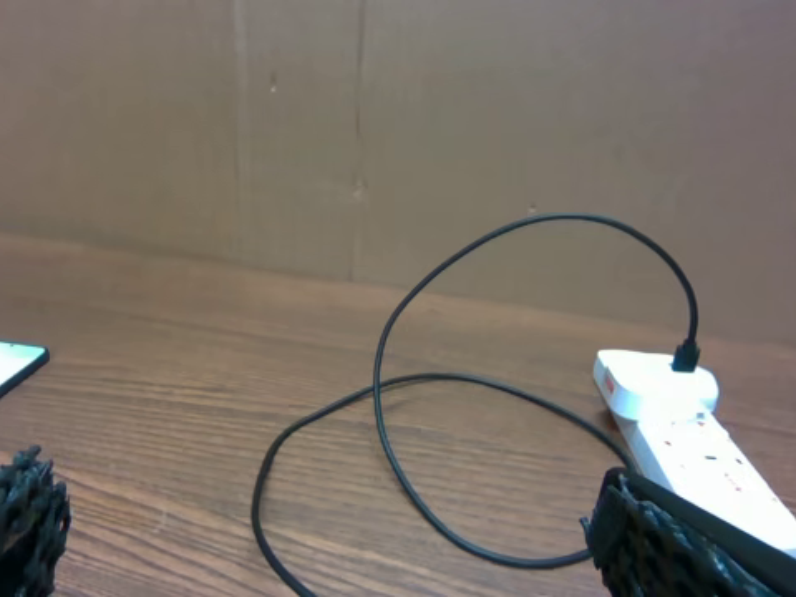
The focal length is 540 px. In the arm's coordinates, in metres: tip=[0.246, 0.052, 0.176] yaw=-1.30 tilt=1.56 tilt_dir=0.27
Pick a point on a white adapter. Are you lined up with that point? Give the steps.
White adapter: at (660, 400)
Where the gripper would land if lowered straight down: below the image
Offset right in the image ≈ 0.229 m
Offset up in the image ≈ 0.237 m
Image right, in the arm's axes = (cos(yaw), sin(yaw)) = (cos(-1.30), sin(-1.30)) = (0.267, -0.964)
Image up, in the arm's axes = (-sin(yaw), cos(yaw)) = (0.964, 0.267)
Move = offset right * image right + offset up * image up = 0.229 * (0.267, -0.964) + 0.237 * (0.964, 0.267) = (0.290, -0.157) m
Target = tip + move = (0.246, 0.052) + (0.290, -0.157) = (0.536, -0.105) m
Distance to move = sqrt(0.290^2 + (-0.157)^2) = 0.330 m
Lined up (within 0.02 m)? 0.330 >= 0.02, so no
